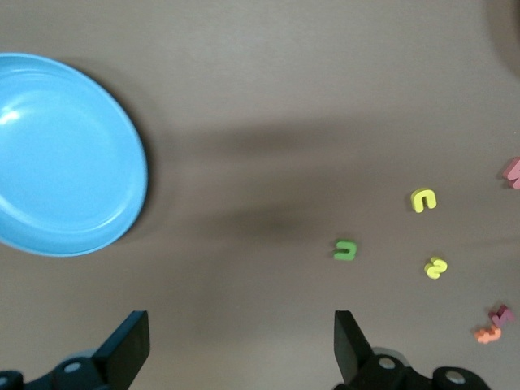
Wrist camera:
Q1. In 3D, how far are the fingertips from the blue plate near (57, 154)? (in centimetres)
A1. Distance is 27.2 cm.

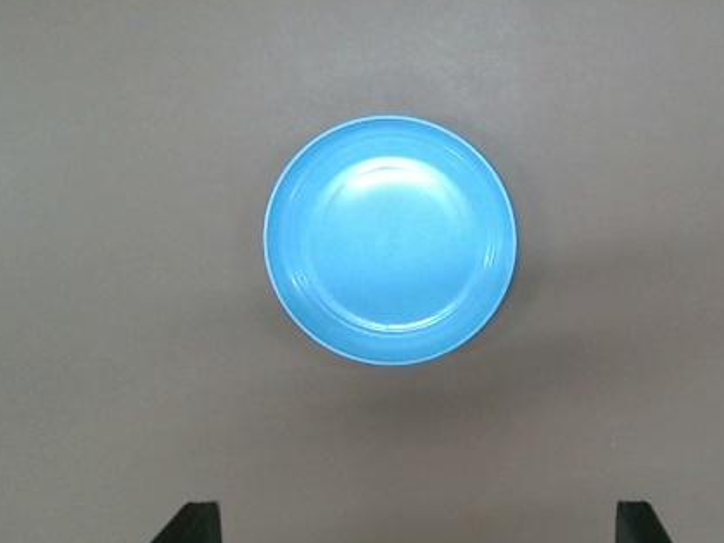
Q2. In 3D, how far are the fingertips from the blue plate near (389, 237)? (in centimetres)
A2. Distance is 39.3 cm.

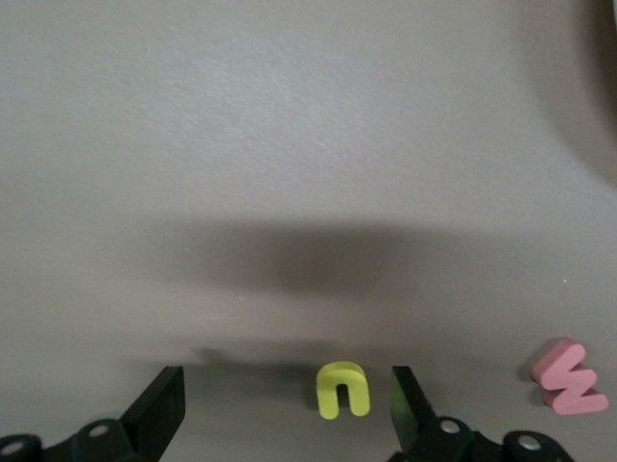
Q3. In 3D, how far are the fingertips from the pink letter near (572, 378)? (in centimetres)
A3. Distance is 12.9 cm.

